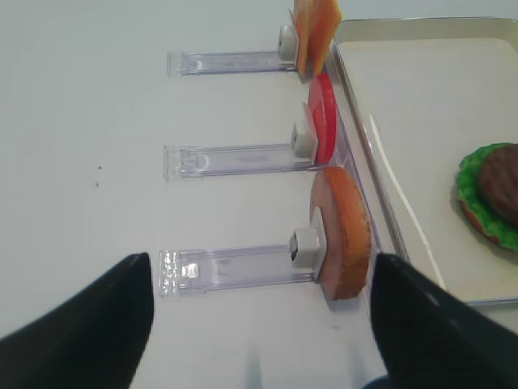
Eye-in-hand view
Is the tomato slice at (323, 121) further left than the gripper is?
(A) Yes (B) No

B

Robot, how far forward along the gripper's pointing direction is the tomato slice at (323, 121) from your fingertips?
(A) 0.364m (B) 0.559m (C) 0.237m

C

